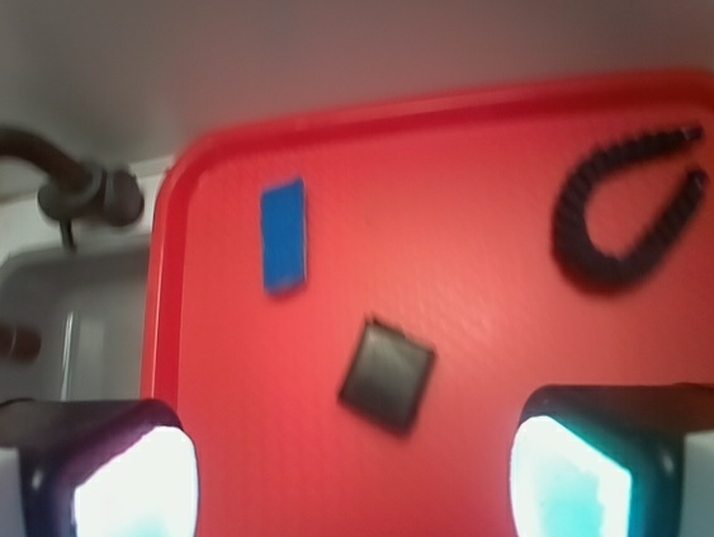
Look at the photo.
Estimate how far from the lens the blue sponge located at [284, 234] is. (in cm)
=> 27.7 centimetres.
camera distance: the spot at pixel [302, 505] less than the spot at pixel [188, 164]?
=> Yep.
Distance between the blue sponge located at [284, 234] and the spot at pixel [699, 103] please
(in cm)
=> 28.9 centimetres.
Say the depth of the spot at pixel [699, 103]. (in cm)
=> 26.5 centimetres.
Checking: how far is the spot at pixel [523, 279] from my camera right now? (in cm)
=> 25.5 centimetres.
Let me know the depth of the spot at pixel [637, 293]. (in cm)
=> 24.5 centimetres.
